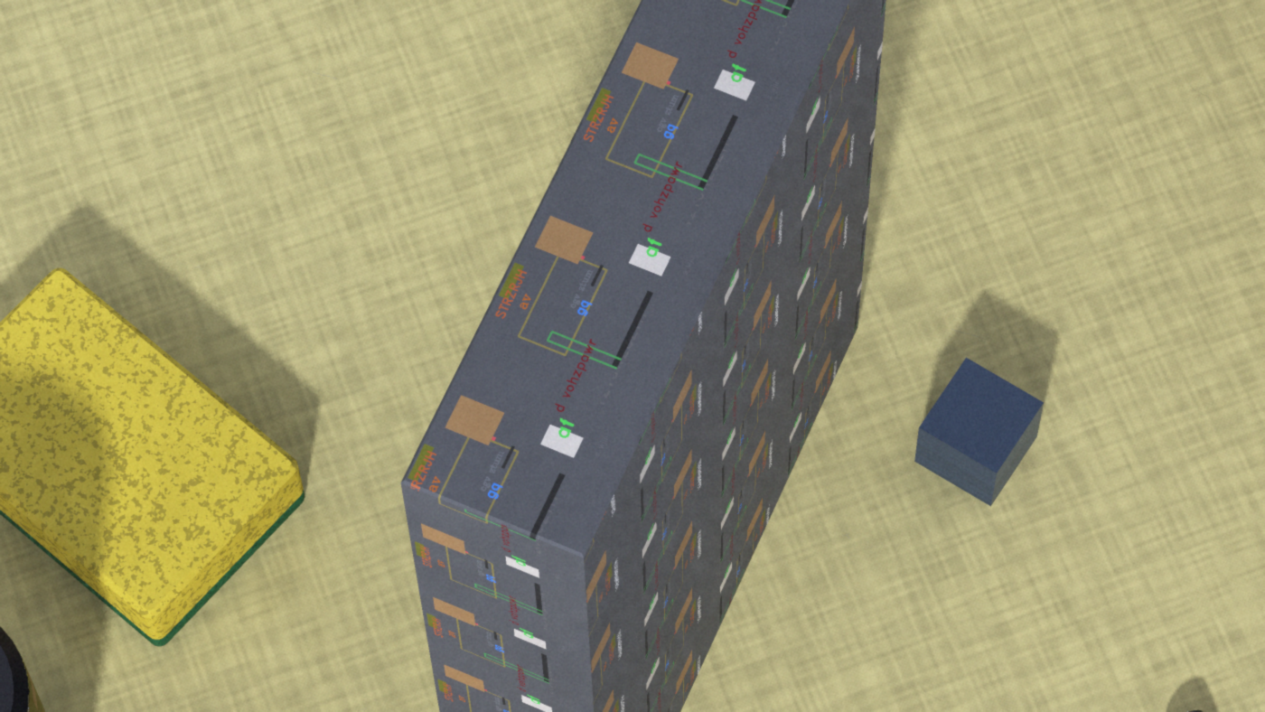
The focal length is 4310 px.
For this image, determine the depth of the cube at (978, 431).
about 1.42 m
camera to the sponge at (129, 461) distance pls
about 1.42 m
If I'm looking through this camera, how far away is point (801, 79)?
about 1.18 m
